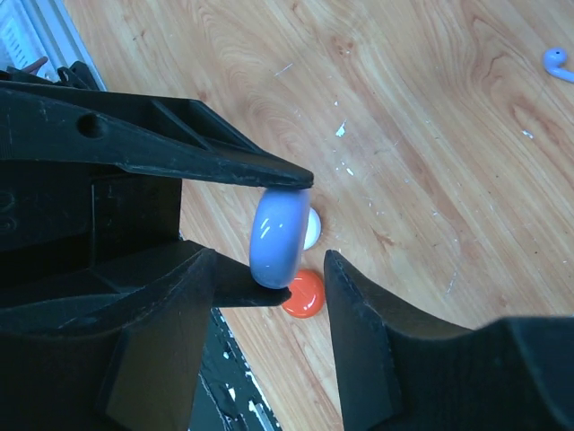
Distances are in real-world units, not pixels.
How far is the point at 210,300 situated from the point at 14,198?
80mm

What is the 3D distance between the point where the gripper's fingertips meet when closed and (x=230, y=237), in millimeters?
257

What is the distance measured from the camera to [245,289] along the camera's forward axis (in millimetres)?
154

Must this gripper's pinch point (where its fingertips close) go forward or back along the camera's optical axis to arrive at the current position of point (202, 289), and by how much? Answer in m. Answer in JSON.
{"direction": "back", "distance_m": 0.028}

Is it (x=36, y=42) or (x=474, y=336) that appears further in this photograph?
(x=36, y=42)

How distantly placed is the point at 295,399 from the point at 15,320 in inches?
12.38

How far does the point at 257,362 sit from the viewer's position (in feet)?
1.28

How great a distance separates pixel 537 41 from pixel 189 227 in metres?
0.39

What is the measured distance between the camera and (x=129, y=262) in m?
0.16

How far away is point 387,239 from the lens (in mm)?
334

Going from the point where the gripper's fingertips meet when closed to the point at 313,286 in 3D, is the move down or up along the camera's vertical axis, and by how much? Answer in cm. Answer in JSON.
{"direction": "down", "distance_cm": 5.3}

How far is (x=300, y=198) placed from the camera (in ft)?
0.45

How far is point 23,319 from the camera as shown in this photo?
0.13m

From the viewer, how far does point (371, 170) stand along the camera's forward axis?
339 mm

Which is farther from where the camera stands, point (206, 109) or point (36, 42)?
point (36, 42)

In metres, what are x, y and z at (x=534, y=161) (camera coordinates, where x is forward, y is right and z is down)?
(0.288, 0.209, -0.043)

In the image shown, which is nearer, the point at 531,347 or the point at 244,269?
the point at 531,347

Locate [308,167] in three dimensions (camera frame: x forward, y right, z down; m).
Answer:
(0.363, 0.025, -0.047)

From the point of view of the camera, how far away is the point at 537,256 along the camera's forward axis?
0.29 m

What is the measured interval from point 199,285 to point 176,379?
0.103ft

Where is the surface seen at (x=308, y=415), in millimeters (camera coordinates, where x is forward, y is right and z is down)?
(367, 26, 214)

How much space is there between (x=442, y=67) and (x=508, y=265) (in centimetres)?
18.4

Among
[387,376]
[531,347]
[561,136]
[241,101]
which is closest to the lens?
[531,347]

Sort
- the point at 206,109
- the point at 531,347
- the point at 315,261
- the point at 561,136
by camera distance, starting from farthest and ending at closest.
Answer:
the point at 315,261
the point at 561,136
the point at 206,109
the point at 531,347

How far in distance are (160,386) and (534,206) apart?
0.32m

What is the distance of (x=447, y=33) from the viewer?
312 mm

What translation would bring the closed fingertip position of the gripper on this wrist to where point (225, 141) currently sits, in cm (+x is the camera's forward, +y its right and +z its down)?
(1.2, -2.1, -5.3)
